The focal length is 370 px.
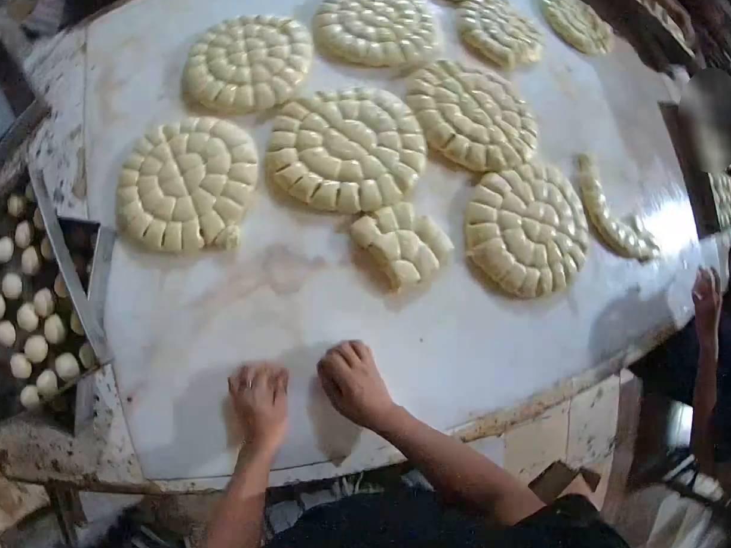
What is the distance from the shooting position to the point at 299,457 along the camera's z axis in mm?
565

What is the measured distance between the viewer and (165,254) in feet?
1.834

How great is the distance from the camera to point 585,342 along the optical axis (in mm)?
663

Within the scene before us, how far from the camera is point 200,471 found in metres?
0.545

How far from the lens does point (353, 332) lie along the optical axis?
59.9cm

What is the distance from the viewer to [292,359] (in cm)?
58.3

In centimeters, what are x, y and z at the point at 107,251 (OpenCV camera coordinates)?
(-46.6, -4.1, 54.8)

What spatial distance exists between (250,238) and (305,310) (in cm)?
15.0

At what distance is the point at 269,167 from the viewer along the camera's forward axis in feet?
1.944

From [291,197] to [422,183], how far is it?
8.98 inches

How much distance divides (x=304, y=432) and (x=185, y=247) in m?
0.375

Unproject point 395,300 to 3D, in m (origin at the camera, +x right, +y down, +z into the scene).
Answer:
(0.051, 0.043, 0.608)

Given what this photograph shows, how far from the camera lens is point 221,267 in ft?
1.880

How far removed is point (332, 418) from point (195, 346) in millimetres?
264

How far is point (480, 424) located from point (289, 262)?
0.458m

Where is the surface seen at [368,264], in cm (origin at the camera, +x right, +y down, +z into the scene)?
(0.6, -1.6, 60.6)

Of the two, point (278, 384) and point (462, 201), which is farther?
point (462, 201)

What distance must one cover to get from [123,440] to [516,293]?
2.572ft

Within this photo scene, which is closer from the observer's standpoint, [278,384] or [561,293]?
[278,384]

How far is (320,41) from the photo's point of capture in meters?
0.619
